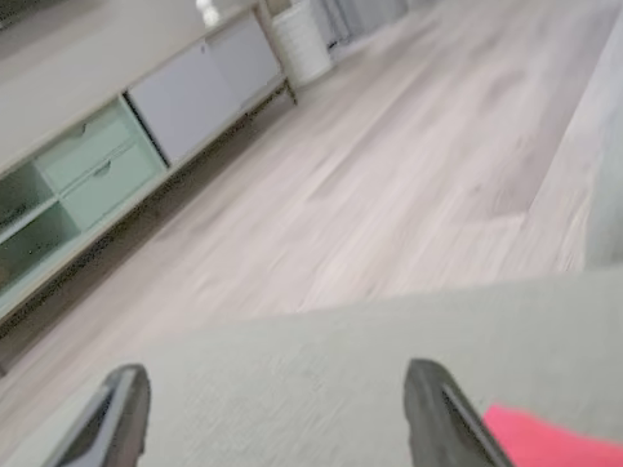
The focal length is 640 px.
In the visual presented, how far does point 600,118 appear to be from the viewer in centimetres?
142.5

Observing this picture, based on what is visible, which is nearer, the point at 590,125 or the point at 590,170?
the point at 590,170

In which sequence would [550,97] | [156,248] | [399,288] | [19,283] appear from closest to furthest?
[399,288]
[550,97]
[19,283]
[156,248]

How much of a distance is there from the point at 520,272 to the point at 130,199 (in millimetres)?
1579

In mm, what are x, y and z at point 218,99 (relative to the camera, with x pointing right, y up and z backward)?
(-383, 537, -2681)

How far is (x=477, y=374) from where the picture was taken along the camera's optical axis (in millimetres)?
307

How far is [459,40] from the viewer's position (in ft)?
8.59

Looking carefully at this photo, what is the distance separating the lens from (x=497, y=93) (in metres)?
1.87

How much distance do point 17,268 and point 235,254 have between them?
80.8cm

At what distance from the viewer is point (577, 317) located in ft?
1.04

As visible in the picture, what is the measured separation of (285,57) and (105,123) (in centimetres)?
114.1

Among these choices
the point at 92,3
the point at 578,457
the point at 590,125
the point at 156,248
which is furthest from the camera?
the point at 92,3

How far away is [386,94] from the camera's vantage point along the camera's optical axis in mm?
2484

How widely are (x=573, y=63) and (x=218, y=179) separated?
1.36 meters

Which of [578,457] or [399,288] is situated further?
[399,288]

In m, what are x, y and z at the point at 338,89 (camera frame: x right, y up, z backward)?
(0.114, 0.627, -2.959)

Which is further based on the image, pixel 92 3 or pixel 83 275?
pixel 92 3

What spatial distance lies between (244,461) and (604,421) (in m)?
0.18

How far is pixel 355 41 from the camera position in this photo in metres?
3.92

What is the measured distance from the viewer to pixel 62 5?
258.9cm

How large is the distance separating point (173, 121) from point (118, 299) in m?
0.81

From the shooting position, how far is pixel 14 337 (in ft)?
6.90

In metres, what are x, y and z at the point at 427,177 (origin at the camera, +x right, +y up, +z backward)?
(0.276, 0.130, -1.589)
